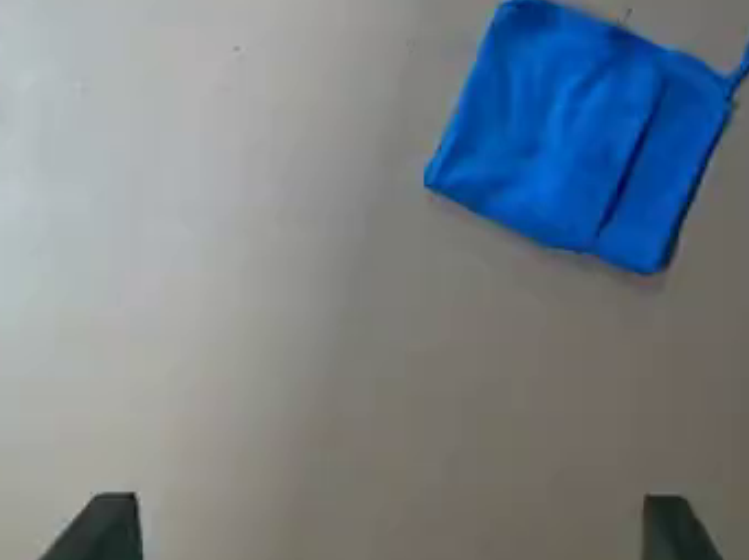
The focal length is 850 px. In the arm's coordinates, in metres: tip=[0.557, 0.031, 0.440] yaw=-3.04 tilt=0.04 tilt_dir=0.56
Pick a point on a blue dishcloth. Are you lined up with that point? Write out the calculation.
Blue dishcloth: pixel (585, 126)
Going straight down, the gripper lands at: (454, 202)
Offset right in the image ≈ 0.087 m
Offset up in the image ≈ 0.052 m
Image right, in the arm's axes = (cos(yaw), sin(yaw)) = (cos(-3.04), sin(-3.04)) = (-0.995, -0.101)
Image up, in the arm's axes = (-sin(yaw), cos(yaw)) = (0.101, -0.995)
Move = offset right * image right + offset up * image up = 0.087 * (-0.995, -0.101) + 0.052 * (0.101, -0.995) = (-0.081, -0.061) m
New position = tip + move = (0.557, 0.031) + (-0.081, -0.061) = (0.476, -0.030) m
Distance to move = sqrt((-0.081)^2 + (-0.061)^2) = 0.101 m
Lined up (within 0.02 m)? 0.101 >= 0.02, so no
